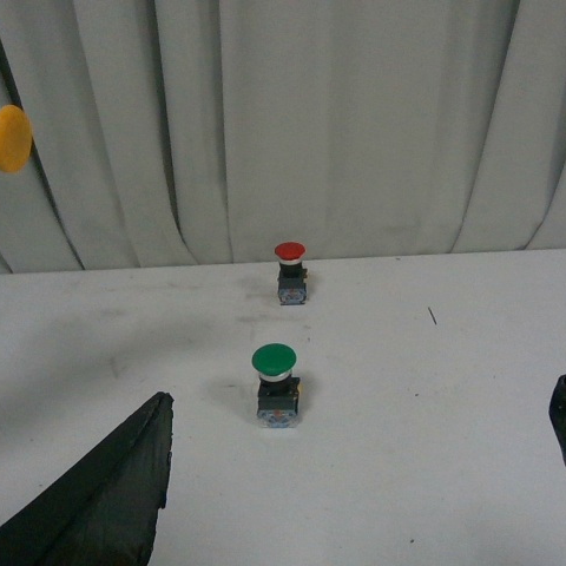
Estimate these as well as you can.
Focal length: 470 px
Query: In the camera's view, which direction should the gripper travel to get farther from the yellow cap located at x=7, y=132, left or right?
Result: right
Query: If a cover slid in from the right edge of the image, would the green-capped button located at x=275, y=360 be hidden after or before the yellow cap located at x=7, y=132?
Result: before
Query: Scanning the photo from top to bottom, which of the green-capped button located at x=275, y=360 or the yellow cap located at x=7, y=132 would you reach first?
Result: the yellow cap
